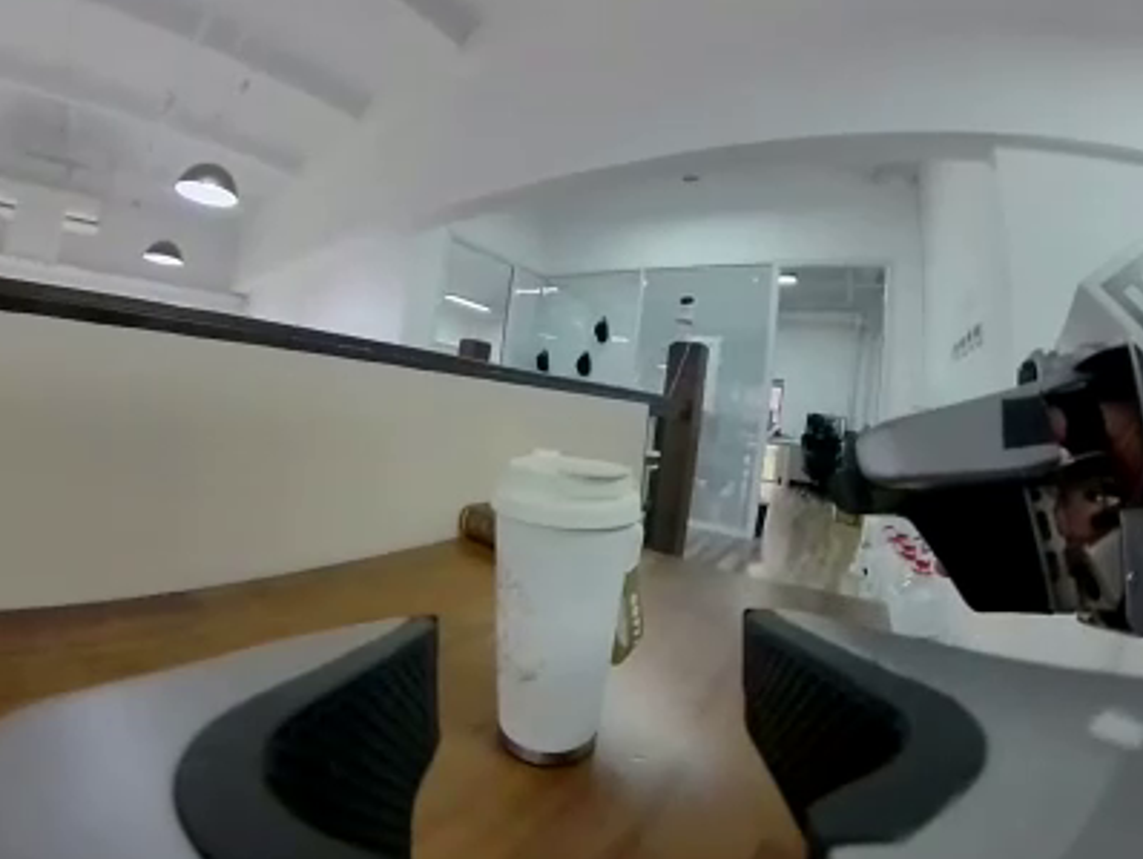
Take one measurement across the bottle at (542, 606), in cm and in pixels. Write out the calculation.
True size ≈ 7.4 cm
Opposite edges: (495, 606), (624, 606)
Size in pixels = 624 − 495 = 129 px
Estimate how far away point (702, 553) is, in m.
3.036
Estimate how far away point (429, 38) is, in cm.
253.0
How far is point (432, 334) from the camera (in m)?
3.306
